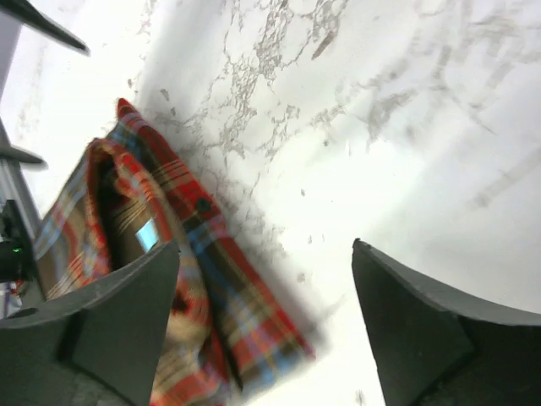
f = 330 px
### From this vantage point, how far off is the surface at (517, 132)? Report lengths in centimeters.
16.1

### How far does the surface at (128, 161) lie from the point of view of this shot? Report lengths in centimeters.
24.4

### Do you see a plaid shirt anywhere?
Yes.

